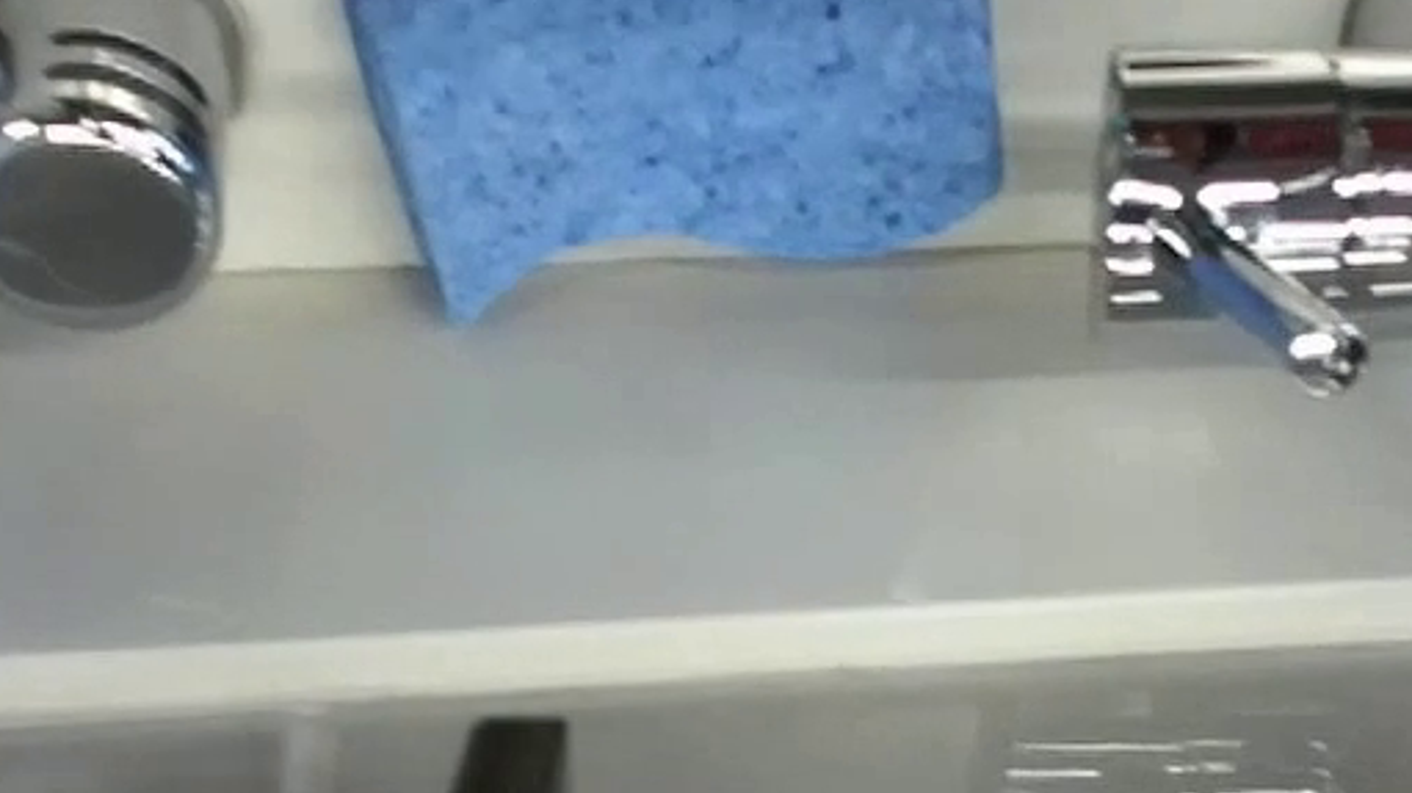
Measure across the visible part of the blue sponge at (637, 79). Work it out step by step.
Physical span ≈ 10.5 cm
Edge pixels: (381, 121), (986, 24)
Apparent span = √((986 − 381)² + (121 − 24)²) = 613 px
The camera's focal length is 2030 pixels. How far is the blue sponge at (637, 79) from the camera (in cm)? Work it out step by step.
Distance = focal length × physical span ÷ apparent span = 2030 × 10.5 ÷ 613 = 34.8 cm
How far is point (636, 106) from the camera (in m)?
0.353
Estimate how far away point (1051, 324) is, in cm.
38.5
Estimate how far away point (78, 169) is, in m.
0.306
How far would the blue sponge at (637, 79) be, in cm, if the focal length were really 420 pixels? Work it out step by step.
Distance = focal length × physical span ÷ apparent span = 420 × 10.5 ÷ 613 = 7.2 cm
